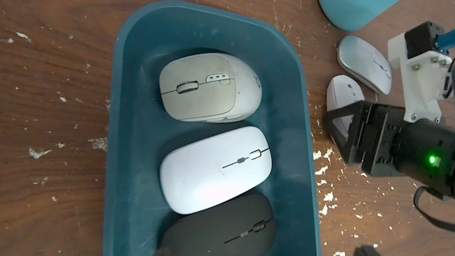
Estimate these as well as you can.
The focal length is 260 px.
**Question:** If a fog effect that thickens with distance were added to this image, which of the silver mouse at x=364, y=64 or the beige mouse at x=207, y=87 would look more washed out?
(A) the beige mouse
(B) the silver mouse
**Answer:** B

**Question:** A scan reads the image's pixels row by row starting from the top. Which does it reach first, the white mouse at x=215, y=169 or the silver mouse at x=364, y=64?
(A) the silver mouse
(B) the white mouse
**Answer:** A

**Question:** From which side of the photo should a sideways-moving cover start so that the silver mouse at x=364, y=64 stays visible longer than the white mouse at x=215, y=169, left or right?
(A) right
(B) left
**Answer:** B

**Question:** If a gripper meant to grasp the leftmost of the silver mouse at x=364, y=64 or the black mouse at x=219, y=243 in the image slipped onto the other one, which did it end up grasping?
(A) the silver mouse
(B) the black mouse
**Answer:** A

